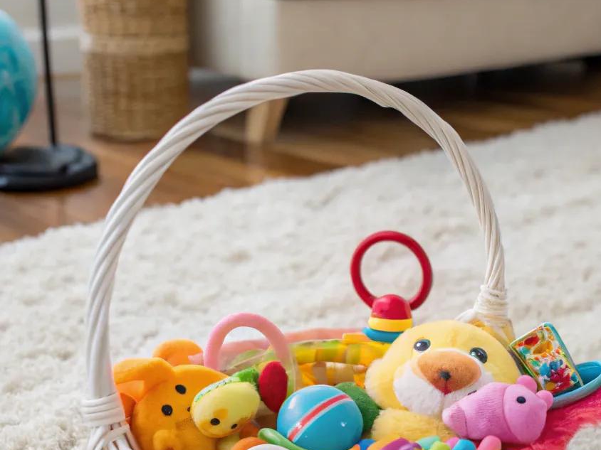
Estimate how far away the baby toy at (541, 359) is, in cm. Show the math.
Edges: (529, 331), (562, 393)
Physical size: about 5.9 cm
Size in pixels = sqrt((562 - 529)^2 + (393 - 331)^2) = 70 px
Focal length: about 990 px
Depth = focal length * physical size / size in pixels = 990 * 5.9 / 70 = 83.4 cm
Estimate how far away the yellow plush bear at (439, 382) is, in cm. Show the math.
Edges: (365, 376), (519, 376)
Physical size: about 12.1 cm
Size in pixels = 519 - 365 = 154 px
Depth = focal length * physical size / size in pixels = 990 * 12.1 / 154 = 77.8 cm
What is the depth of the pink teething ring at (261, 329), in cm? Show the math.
Edges: (205, 345), (296, 370)
Physical size: about 8.2 cm
Size in pixels = sqrt((296 - 205)^2 + (370 - 345)^2) = 94 px
Depth = focal length * physical size / size in pixels = 990 * 8.2 / 94 = 86.4 cm
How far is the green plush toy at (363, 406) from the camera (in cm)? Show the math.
Edges: (342, 382), (369, 433)
Physical size: about 4.7 cm
Size in pixels = sqrt((369 - 342)^2 + (433 - 382)^2) = 58 px
Depth = focal length * physical size / size in pixels = 990 * 4.7 / 58 = 80.2 cm
